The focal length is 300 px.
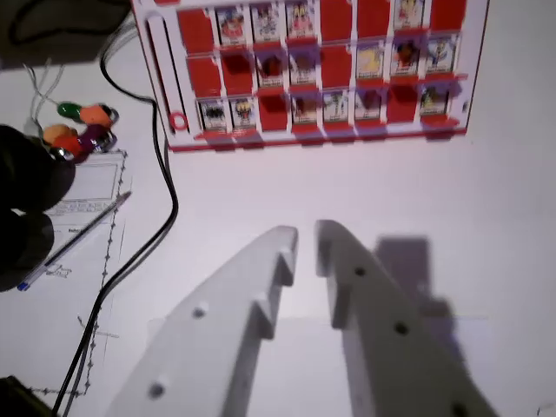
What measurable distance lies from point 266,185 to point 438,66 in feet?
0.644

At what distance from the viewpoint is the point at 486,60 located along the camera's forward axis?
0.330m

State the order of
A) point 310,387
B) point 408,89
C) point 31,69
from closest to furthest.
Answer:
point 310,387
point 408,89
point 31,69

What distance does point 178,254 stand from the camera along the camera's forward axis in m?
0.299

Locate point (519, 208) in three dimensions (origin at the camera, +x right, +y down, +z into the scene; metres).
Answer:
(0.223, 0.011, 0.279)

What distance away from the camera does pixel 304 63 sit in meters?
0.285

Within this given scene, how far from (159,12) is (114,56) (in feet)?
0.525

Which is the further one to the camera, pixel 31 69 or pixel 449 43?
pixel 31 69

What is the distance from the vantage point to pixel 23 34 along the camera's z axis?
42.3cm

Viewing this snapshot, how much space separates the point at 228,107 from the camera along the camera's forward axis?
306 mm

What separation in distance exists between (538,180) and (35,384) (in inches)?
20.12

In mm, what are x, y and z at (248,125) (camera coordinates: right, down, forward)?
(-32, -75, 313)

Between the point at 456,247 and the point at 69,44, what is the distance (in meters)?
0.526

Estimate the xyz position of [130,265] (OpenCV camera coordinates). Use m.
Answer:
(-0.148, 0.068, 0.300)

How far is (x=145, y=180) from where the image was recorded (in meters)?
0.328

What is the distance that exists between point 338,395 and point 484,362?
12.2 centimetres

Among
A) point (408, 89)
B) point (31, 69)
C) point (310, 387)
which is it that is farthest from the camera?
point (31, 69)

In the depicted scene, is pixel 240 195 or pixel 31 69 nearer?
pixel 240 195

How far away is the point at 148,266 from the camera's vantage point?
0.298 m

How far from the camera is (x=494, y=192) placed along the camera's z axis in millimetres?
287

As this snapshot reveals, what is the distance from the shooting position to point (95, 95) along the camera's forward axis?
1.219 feet

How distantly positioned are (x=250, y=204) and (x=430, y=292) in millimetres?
184

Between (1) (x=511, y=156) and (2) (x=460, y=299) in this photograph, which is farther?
(1) (x=511, y=156)
